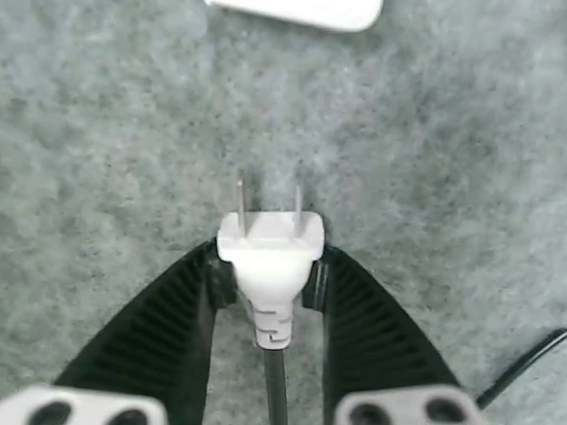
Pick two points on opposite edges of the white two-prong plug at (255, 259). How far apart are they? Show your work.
Physical size: about 2.3 cm
Edges: (217, 245), (306, 278)
Size in the image = sqrt((306 - 217)^2 + (278 - 245)^2) = 95 px
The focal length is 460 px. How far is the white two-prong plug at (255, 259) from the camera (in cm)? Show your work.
Distance from the camera = focal length * physical size / size in the image = 460 * 2.3 / 95 = 11.1 cm
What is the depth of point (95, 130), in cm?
10.2
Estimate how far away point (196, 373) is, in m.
0.09
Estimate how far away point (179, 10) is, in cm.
9.3
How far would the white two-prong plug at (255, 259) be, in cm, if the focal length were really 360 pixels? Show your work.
Distance from the camera = focal length * physical size / size in the image = 360 * 2.3 / 95 = 8.7 cm
